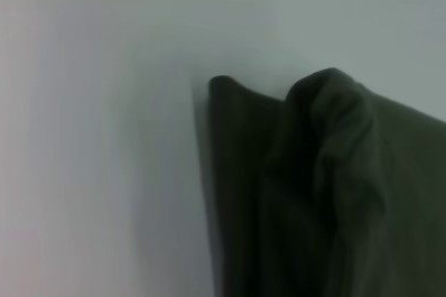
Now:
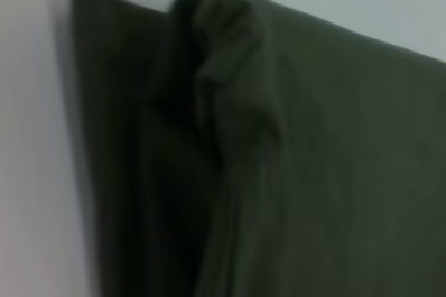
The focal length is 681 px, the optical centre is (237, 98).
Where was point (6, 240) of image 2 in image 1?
[162, 277]
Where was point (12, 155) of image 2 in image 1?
[166, 209]
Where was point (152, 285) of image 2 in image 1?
out of view
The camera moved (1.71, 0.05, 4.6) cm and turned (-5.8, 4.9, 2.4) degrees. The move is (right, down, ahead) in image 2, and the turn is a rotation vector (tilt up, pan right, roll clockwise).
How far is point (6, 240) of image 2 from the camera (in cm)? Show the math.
Same point in image 1: (162, 277)
Lens distortion: small
With the camera's turn undone = (162, 277) rotated by (5.8, -4.9, -2.4) degrees = (111, 211)
Disparity in x = 111 - 6 = 105 px
Pixels from centre = 111 - 237 = -126 px
Depth = (focal length * move right - pixels from centre * move ahead) / disparity = (681 * 1.71 - (-126) * 4.6) / 105 = (1164.51 - (-579.6)) / 105 = 1744.11 / 105 = 16.6 cm
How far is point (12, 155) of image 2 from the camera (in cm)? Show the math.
Same point in image 1: (166, 209)
Lens distortion: small
With the camera's turn undone = (166, 209) rotated by (5.8, -4.9, -2.4) degrees = (111, 144)
Disparity in x = 111 - 12 = 99 px
Pixels from centre = 111 - 237 = -126 px
Depth = (focal length * move right - pixels from centre * move ahead) / disparity = (681 * 1.71 - (-126) * 4.6) / 99 = (1164.51 - (-579.6)) / 99 = 1744.11 / 99 = 17.6 cm
